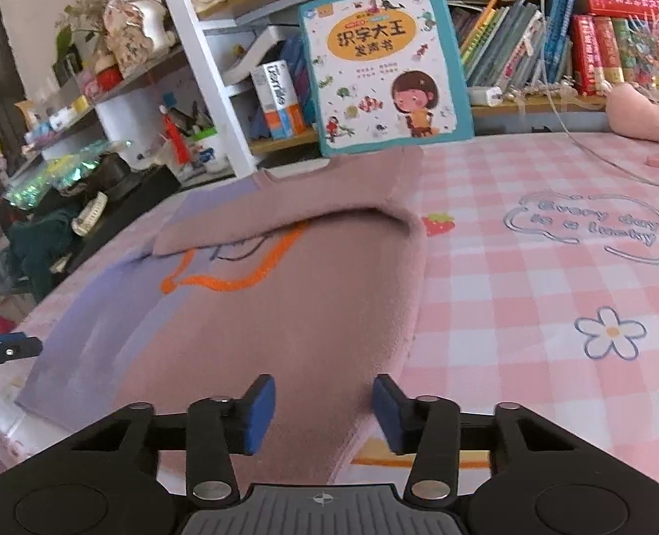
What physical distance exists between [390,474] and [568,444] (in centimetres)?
9.1

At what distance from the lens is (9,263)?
61.5 cm

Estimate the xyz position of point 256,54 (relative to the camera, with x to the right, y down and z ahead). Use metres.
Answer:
(-0.126, -0.379, 0.574)

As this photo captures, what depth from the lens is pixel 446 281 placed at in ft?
0.77

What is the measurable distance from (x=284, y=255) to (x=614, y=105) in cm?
49.3

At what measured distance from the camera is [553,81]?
473 mm

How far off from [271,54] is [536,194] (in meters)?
0.52

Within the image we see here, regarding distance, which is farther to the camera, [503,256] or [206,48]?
[206,48]

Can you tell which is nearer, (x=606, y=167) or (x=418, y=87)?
(x=606, y=167)

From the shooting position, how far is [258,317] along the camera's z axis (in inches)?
9.70

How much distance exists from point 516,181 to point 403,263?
0.622 feet

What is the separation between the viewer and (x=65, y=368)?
25.1cm

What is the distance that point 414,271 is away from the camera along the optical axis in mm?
231

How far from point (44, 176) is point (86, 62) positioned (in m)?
0.63

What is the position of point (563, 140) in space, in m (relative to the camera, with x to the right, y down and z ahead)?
(0.312, -0.176, 0.406)

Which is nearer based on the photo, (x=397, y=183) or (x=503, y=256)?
(x=503, y=256)

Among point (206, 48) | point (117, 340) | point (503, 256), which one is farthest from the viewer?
point (206, 48)

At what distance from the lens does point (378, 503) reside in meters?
0.05

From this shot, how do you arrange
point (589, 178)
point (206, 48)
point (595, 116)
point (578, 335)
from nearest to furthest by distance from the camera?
point (578, 335), point (589, 178), point (595, 116), point (206, 48)

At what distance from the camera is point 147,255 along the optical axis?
0.43 meters

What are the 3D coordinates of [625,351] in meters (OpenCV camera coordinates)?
(0.151, 0.039, 0.141)

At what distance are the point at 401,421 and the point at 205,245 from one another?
1.116ft

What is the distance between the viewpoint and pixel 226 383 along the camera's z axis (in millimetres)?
198
